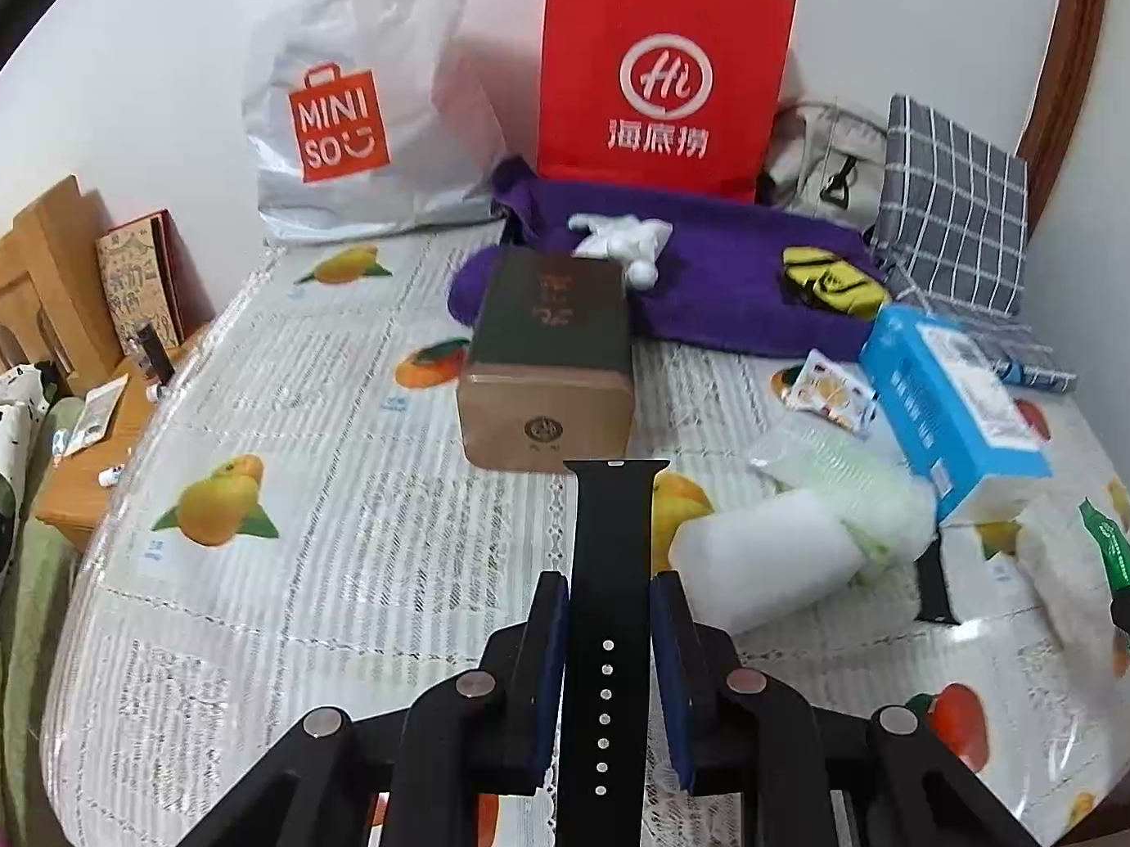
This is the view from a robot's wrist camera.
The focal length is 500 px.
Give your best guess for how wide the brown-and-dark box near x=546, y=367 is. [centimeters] around 7.7 centimeters
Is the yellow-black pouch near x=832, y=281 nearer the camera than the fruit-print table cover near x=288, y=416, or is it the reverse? the fruit-print table cover
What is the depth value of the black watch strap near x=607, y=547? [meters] around 0.119 meters
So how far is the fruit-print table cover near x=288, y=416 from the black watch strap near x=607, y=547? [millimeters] around 246 millimeters
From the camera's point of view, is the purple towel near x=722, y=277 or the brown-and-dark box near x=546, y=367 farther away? the purple towel
